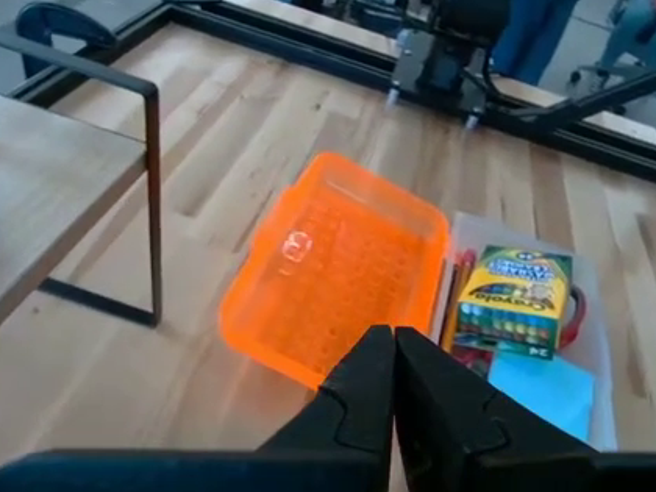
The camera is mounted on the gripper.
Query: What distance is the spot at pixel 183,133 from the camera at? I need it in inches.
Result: 20.7 in.
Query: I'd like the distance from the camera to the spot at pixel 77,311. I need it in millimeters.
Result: 353 mm.
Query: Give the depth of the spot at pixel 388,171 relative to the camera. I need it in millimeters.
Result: 552 mm.
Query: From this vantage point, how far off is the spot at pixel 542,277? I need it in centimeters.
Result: 38.6 cm.
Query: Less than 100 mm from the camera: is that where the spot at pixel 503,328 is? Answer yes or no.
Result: No.
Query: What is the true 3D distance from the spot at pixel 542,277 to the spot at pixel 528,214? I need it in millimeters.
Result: 180 mm.
